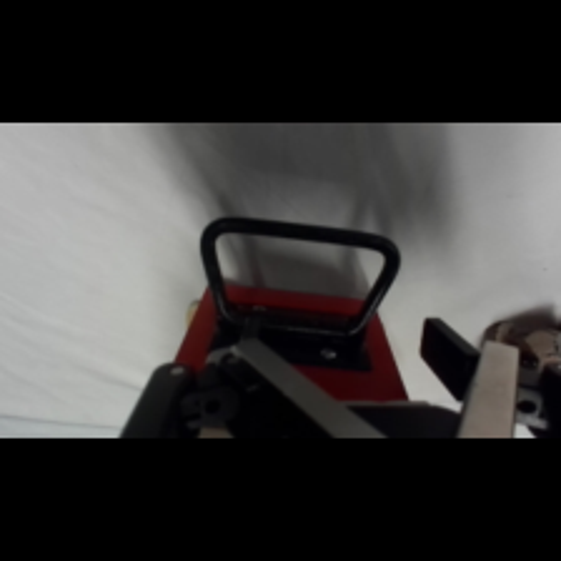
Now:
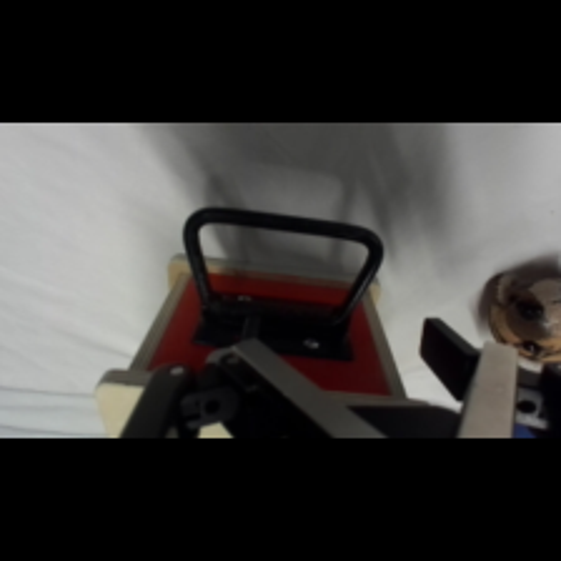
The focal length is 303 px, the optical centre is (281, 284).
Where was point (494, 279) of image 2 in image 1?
[493, 326]
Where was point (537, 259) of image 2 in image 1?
[533, 309]
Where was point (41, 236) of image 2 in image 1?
[70, 283]
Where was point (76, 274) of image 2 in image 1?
[100, 316]
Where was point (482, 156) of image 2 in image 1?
[478, 221]
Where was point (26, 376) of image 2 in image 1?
[44, 408]
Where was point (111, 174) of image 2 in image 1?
[139, 231]
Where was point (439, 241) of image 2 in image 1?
[440, 292]
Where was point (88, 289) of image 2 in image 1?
[110, 329]
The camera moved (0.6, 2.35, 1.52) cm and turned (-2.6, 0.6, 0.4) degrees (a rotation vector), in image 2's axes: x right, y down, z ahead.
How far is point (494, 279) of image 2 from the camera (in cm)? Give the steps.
In image 1: (493, 326)
Lens distortion: small
With the camera's turn undone = (493, 326) rotated by (2.6, -0.6, -0.4) degrees = (487, 310)
Disparity in y = 310 - 279 = 31 px
Pixels from centre = 310 - 284 = 26 px
Depth = (focal length * move down - pixels from centre * move ahead) / disparity = (303 * 2.35 - 26 * 1.52) / 31 = (712.05 - 39.52) / 31 = 672.53 / 31 = 21.7 cm
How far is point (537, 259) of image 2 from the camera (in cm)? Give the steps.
In image 1: (533, 309)
Lens distortion: small
With the camera's turn undone = (533, 309) rotated by (2.6, -0.6, -0.4) degrees = (527, 293)
Disparity in y = 293 - 259 = 34 px
Pixels from centre = 293 - 284 = 9 px
Depth = (focal length * move down - pixels from centre * move ahead) / disparity = (303 * 2.35 - 9 * 1.52) / 34 = (712.05 - 13.68) / 34 = 698.37 / 34 = 20.5 cm
